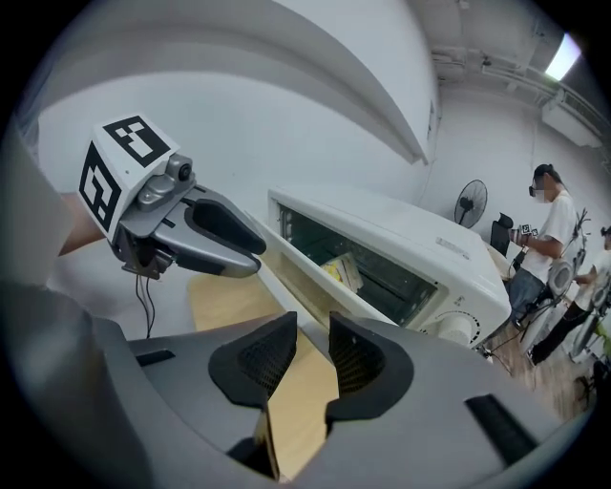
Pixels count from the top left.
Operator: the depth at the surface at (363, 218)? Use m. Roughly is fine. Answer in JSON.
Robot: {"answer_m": 0.18}
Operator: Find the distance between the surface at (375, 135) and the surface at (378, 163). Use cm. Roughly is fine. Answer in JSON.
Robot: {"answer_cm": 22}
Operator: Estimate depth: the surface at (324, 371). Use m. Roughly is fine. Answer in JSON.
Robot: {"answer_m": 0.23}
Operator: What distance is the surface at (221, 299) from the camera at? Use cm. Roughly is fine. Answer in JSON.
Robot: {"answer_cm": 36}
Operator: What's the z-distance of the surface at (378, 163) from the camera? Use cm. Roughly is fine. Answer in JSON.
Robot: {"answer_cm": 94}
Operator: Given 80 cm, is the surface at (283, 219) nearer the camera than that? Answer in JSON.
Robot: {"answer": true}
